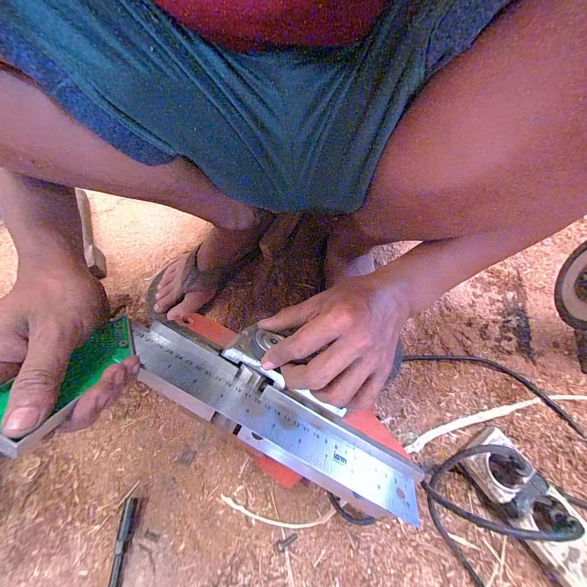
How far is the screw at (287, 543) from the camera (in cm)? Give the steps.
Edges: (297, 533), (278, 552)
True span: about 3.0 cm
Apparent span = sqrt((297 - 278)^2 + (552 - 533)^2) = 27 px
Focal length: about 290 px
Depth = focal length * true span / apparent span = 290 * 3.0 / 27 = 32.2 cm
